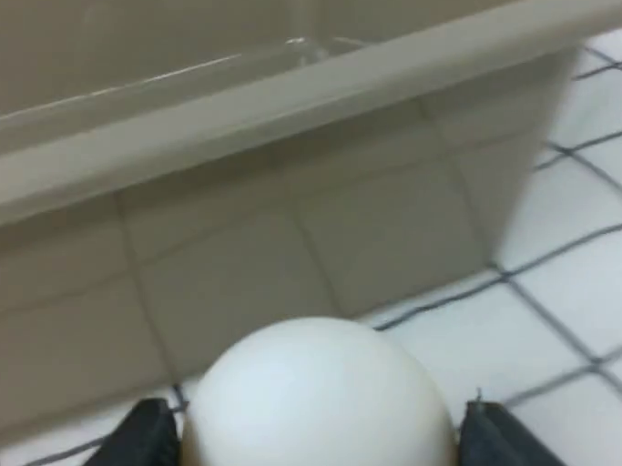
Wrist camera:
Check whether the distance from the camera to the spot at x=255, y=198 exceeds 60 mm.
yes
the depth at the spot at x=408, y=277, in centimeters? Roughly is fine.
Roughly 19 cm.
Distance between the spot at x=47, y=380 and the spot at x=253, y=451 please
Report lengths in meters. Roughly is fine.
It's about 0.08 m.
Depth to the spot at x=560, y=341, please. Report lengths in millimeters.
That's 206 mm.
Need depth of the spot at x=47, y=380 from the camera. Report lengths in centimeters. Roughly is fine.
Looks like 17 cm.
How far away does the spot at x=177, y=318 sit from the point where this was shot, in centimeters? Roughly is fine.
The spot at x=177, y=318 sits about 17 cm away.
